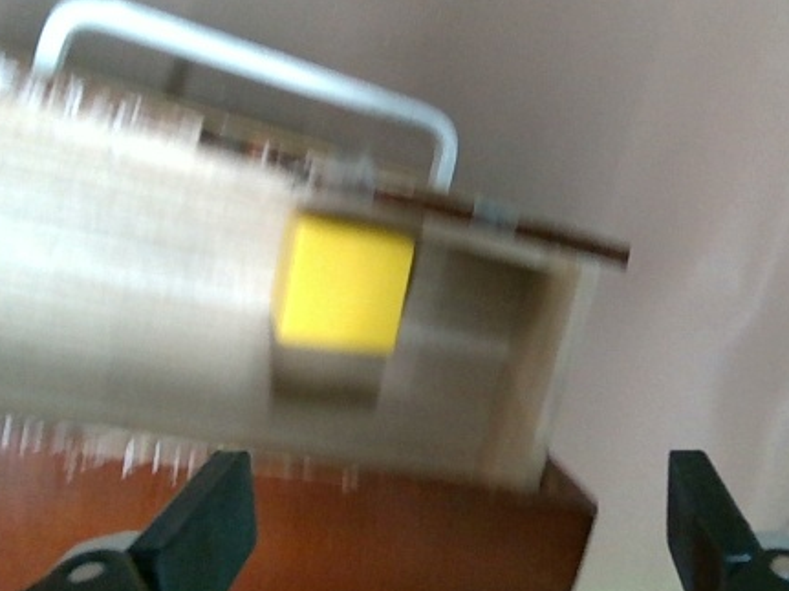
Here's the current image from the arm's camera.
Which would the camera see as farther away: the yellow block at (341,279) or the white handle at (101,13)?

The white handle

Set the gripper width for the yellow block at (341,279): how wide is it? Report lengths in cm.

Approx. 5.3 cm

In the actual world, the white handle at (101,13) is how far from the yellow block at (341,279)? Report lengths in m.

Approx. 0.231 m

